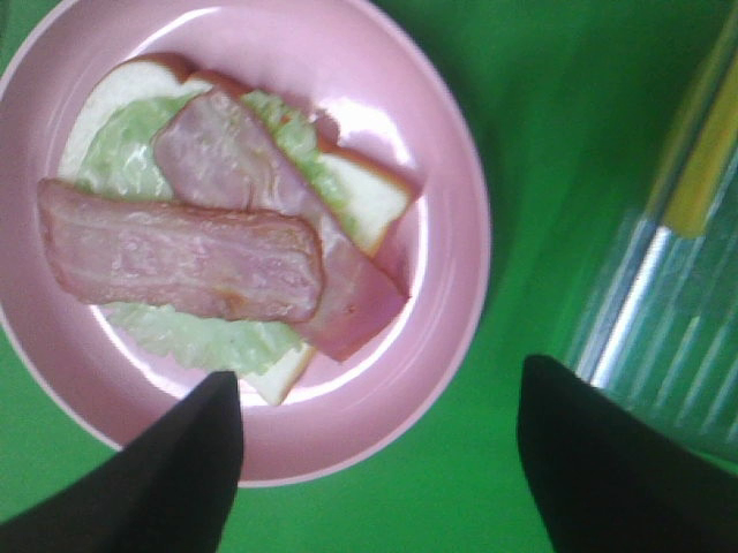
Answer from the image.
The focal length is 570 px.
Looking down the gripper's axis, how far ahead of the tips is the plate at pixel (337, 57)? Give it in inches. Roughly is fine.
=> 5 inches
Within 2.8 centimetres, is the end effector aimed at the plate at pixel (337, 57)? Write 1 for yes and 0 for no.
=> 0
